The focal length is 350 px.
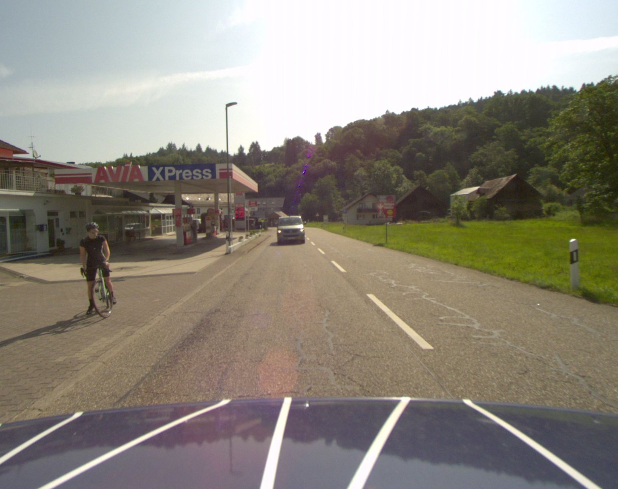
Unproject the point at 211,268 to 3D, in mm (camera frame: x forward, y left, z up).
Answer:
(13268, 3806, -886)

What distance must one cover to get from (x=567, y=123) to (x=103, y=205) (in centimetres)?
5071

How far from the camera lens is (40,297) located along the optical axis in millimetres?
9386

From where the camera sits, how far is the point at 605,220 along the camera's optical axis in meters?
37.3

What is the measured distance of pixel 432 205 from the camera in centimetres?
6758

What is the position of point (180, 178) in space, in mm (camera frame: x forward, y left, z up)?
(20685, 7956, 4031)

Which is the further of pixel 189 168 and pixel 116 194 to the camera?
pixel 116 194

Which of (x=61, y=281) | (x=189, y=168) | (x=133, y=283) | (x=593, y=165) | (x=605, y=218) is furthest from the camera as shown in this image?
(x=593, y=165)

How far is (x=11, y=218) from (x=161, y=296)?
666 inches

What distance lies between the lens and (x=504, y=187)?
55391mm

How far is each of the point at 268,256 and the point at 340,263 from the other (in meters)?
4.96

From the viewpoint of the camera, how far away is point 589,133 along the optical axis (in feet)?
129

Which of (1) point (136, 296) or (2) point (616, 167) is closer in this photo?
(1) point (136, 296)

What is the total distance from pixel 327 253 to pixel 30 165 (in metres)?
22.2

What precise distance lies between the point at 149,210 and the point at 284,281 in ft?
102

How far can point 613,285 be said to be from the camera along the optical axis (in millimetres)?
9058

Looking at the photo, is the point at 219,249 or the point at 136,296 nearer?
the point at 136,296

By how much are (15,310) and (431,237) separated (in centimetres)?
2428

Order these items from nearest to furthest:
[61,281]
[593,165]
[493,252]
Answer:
1. [61,281]
2. [493,252]
3. [593,165]

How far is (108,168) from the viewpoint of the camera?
66.4 feet

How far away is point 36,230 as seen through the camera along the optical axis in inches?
764

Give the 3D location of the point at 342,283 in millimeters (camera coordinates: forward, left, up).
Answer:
(8722, -784, -934)

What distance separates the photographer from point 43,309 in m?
7.94
